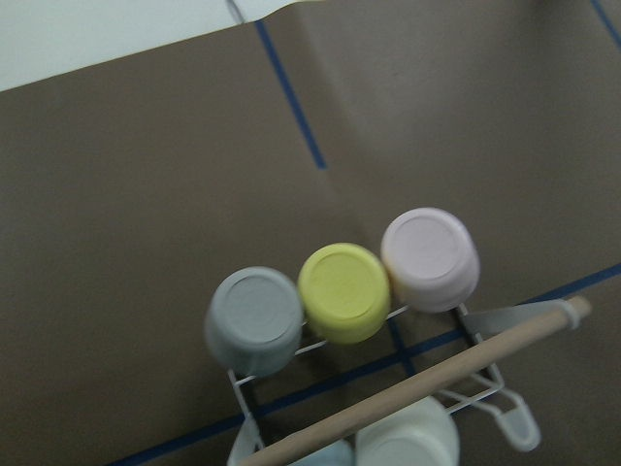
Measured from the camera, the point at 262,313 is 11.1 in away.
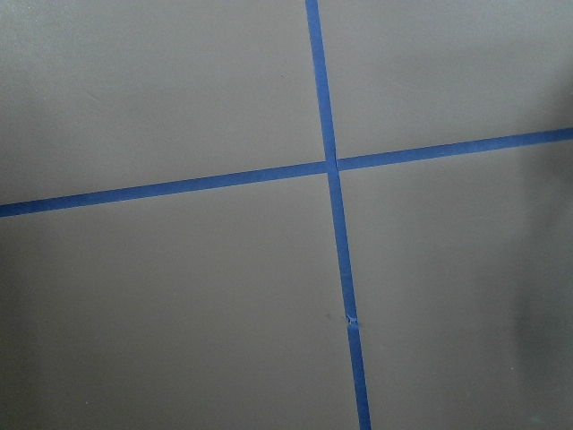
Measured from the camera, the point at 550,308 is 14.1 in away.
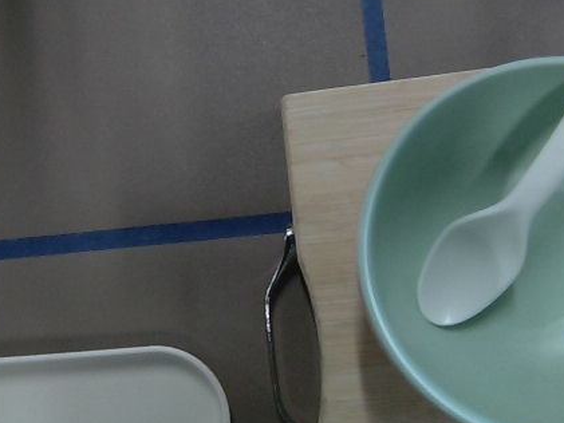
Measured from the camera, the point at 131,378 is 11.6 in away.
